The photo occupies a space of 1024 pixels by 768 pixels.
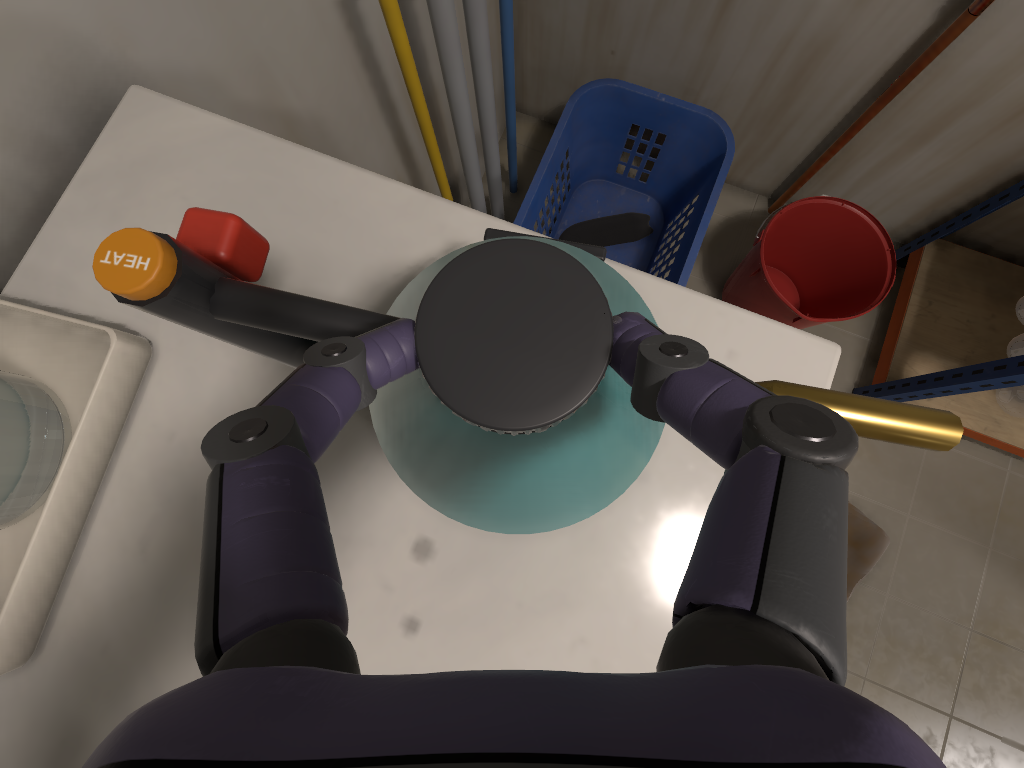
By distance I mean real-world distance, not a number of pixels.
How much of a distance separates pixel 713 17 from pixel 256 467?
3.761 ft

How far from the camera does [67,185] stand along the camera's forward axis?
0.339 m

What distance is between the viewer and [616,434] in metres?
0.170

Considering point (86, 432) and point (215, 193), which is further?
point (215, 193)

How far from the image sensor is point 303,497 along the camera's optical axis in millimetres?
76

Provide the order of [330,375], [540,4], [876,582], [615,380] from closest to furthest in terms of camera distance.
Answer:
[330,375]
[615,380]
[540,4]
[876,582]

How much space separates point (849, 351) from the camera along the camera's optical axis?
112.8cm

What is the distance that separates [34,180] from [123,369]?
0.190 metres

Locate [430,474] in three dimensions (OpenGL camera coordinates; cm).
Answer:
(-3.4, -3.8, -17.8)

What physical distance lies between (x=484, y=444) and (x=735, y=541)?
0.103m

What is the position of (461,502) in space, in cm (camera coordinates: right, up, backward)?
(-2.1, -5.0, -17.9)

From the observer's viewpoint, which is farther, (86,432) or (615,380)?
(86,432)

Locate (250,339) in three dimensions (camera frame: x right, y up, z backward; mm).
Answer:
(-110, 19, -179)

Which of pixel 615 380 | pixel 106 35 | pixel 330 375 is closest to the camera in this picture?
pixel 330 375

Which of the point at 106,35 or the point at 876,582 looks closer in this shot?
the point at 106,35

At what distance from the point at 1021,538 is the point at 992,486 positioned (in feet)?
0.433

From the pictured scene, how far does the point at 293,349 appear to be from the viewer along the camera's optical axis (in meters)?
0.206

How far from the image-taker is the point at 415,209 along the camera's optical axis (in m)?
0.301

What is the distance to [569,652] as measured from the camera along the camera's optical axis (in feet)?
0.824

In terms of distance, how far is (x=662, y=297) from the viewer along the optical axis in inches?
11.21

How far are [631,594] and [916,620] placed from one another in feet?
4.115

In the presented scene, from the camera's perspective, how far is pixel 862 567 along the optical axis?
1.008 meters

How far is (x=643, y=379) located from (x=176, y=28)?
0.515 metres
